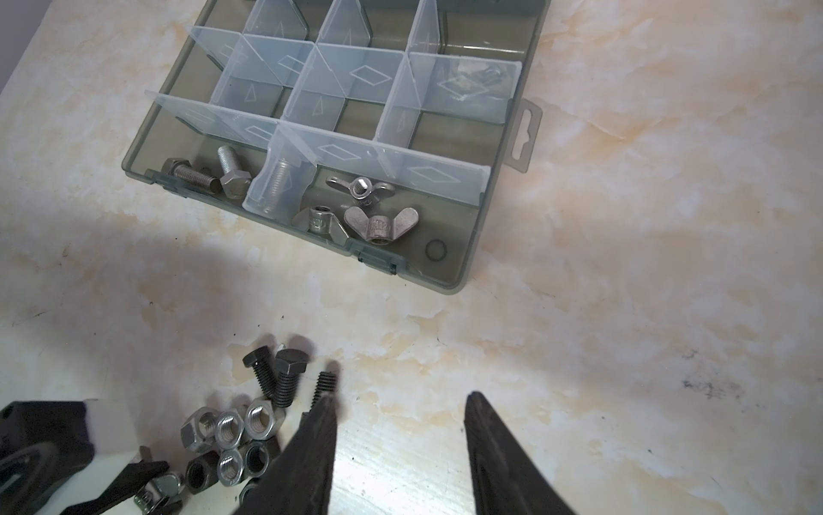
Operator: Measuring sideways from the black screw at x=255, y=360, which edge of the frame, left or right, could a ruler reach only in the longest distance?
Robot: Right
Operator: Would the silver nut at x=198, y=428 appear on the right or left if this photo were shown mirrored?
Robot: Right
